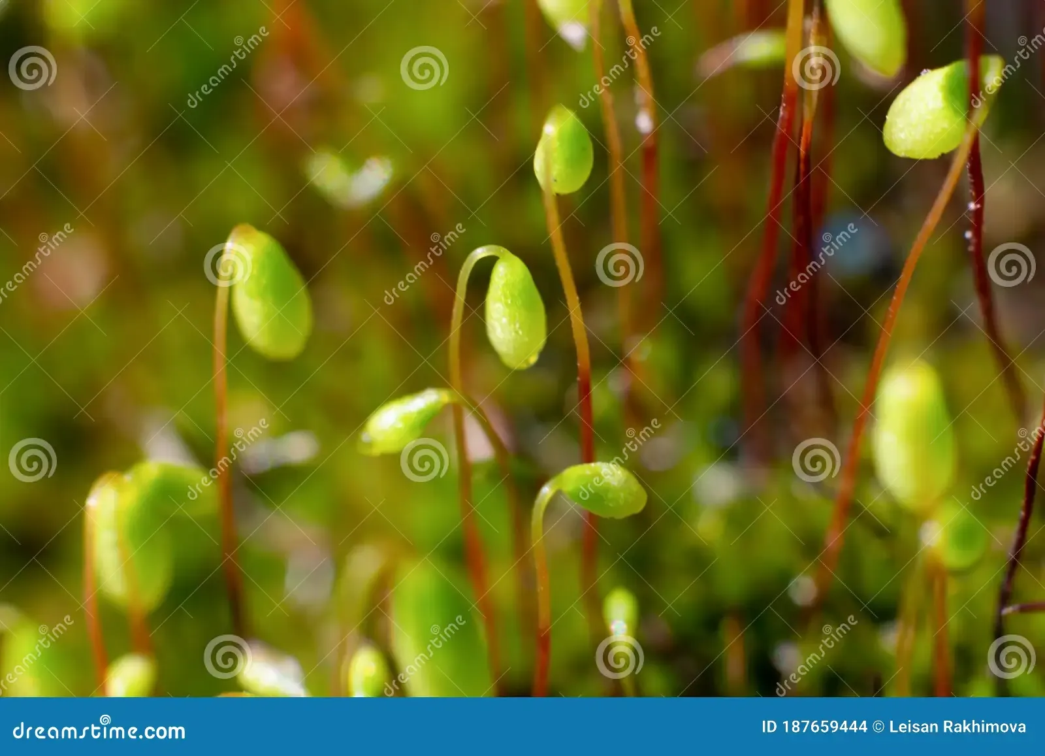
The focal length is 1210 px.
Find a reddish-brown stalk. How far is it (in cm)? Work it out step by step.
Position in the image: (580, 397)
Endpoints: (551, 163), (597, 632)
Size in pixels = sqrt((597 - 551)^2 + (632 - 163)^2) = 471 px
True size: about 1.0 cm
Distance = focal length * true size / size in pixels = 1210 * 1.0 / 471 = 2.6 cm
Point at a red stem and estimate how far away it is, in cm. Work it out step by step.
Position in the image: (876, 365)
Endpoints: (818, 595), (972, 123)
Size in pixels = sqrt((972 - 818)^2 + (595 - 123)^2) = 496 px
True size: about 1.1 cm
Distance = focal length * true size / size in pixels = 1210 * 1.1 / 496 = 2.7 cm
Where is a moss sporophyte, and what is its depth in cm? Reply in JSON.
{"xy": [264, 334], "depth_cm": 2.5}
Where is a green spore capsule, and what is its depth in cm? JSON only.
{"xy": [914, 437], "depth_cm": 2.4}
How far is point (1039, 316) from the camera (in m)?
0.027
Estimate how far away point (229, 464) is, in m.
0.027
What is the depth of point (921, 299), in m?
0.027
